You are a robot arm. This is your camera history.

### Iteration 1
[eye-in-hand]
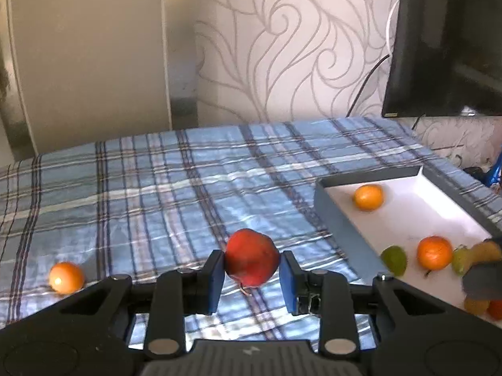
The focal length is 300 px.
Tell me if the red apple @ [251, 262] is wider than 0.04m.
No
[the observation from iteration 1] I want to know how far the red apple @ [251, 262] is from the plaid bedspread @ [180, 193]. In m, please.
0.246

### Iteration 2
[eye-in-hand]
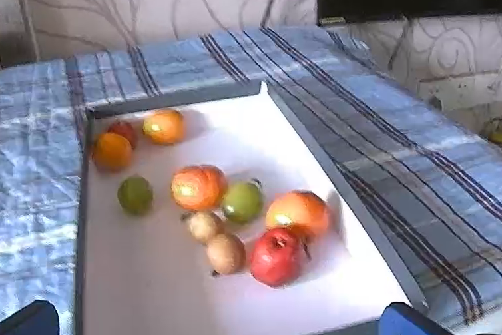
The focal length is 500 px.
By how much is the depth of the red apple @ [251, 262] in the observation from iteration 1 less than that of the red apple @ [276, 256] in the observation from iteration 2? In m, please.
0.143
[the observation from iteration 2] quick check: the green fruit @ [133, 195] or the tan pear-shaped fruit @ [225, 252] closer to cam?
tan pear-shaped fruit
